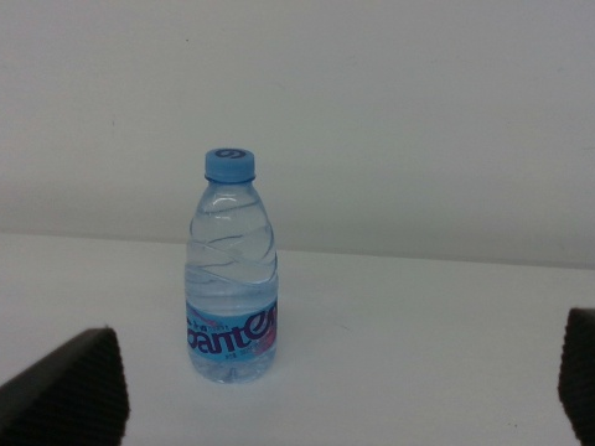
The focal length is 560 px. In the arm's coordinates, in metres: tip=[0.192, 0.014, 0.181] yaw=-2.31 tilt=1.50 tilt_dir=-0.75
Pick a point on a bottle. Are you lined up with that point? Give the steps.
Bottle: pixel (231, 253)
Spot straight below the gripper: below the picture
Error right in the picture ≈ -0.054 m
Error up in the picture ≈ 0.227 m
Picture right, in the arm's axes = (cos(yaw), sin(yaw)) = (cos(-2.31), sin(-2.31)) = (-0.674, -0.739)
Picture up, in the arm's axes = (-sin(yaw), cos(yaw)) = (0.739, -0.674)
Move = error right × picture right + error up × picture up = -0.054 × (-0.674, -0.739) + 0.227 × (0.739, -0.674) = (0.204, -0.113) m
New position = tip + move = (0.192, 0.014) + (0.204, -0.113) = (0.396, -0.099) m
Distance to move = √(0.204² + (-0.113)²) = 0.233 m
Lined up (within 0.02 m)? 0.233 ≥ 0.02, so no
